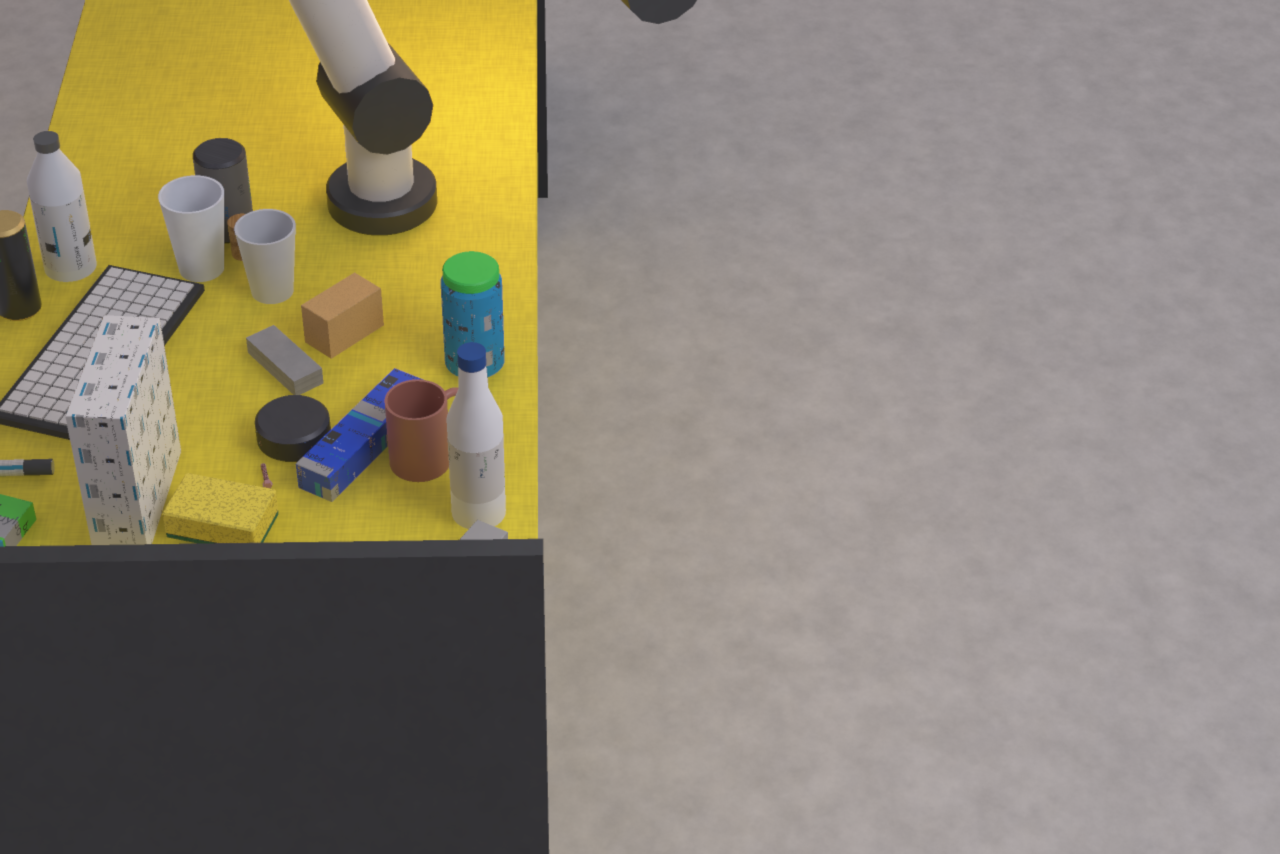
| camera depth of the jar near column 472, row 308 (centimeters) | 260 |
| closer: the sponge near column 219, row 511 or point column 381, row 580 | point column 381, row 580 |
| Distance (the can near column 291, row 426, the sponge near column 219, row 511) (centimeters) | 16 |
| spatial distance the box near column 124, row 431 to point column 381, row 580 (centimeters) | 54 |
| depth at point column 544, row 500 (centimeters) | 372 |
